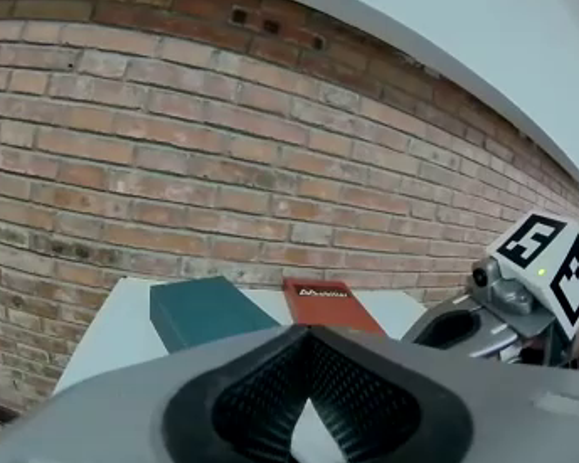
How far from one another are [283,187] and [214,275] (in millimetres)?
268

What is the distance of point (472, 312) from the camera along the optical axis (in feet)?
0.635

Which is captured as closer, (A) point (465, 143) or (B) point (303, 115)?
(B) point (303, 115)

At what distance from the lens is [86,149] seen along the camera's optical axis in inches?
17.48

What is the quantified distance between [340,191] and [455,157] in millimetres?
442

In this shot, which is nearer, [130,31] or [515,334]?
[515,334]

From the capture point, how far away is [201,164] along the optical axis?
522 mm

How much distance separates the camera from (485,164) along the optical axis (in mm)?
769

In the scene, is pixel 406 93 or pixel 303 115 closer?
pixel 303 115

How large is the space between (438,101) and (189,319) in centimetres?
84.5

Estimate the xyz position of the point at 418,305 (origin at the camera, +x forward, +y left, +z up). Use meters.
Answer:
(0.711, -0.386, -0.231)

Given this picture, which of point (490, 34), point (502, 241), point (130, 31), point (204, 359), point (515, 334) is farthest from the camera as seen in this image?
point (490, 34)

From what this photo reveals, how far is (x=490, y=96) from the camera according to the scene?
578 millimetres

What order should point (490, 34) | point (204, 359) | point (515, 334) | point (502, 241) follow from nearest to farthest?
1. point (204, 359)
2. point (515, 334)
3. point (502, 241)
4. point (490, 34)

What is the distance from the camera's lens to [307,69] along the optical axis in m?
0.522

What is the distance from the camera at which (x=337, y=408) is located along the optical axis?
0.275ft

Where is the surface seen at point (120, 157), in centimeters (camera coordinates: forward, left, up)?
(47.1, 36.0, 15.0)

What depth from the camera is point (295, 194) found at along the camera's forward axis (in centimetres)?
60.1

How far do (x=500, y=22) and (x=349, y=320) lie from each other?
0.932 metres

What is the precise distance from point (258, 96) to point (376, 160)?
0.345 m

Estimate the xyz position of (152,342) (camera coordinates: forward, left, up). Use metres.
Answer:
(0.380, 0.224, -0.186)

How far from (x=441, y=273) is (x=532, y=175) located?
0.716 metres

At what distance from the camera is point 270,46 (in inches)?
19.04
